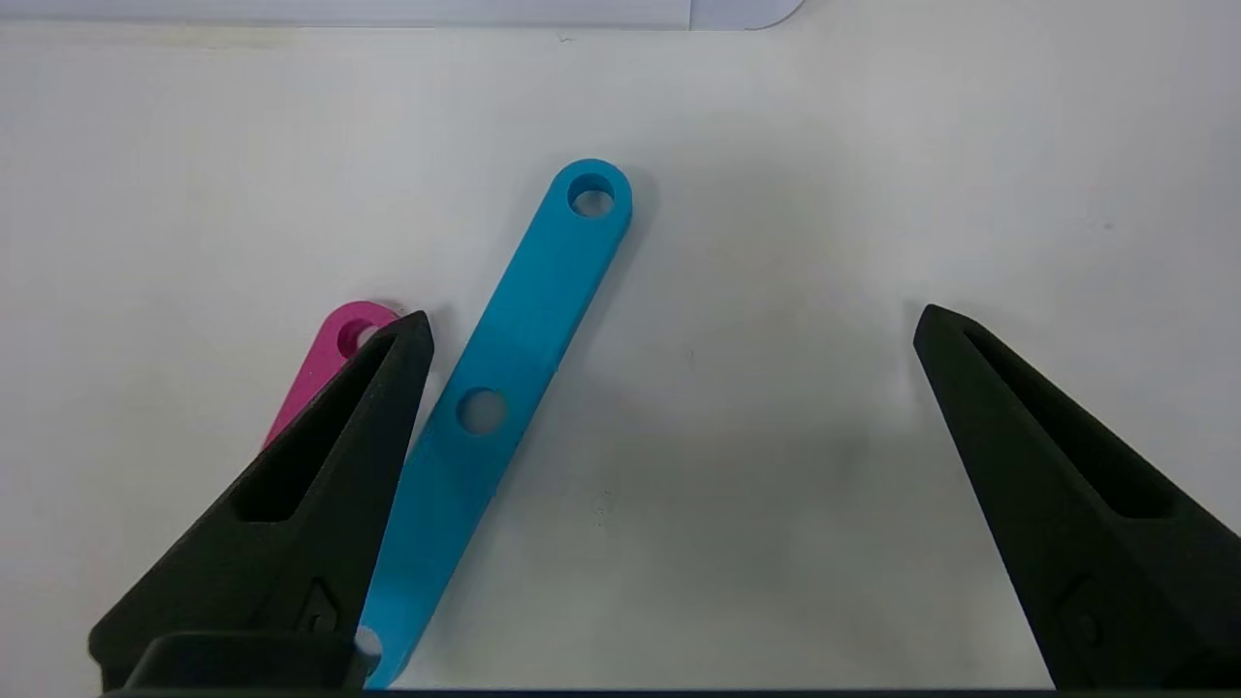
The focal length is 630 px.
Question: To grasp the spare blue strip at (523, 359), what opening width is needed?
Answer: Maybe 1.9 cm.

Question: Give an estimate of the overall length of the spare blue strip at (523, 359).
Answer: About 10.6 cm, I think.

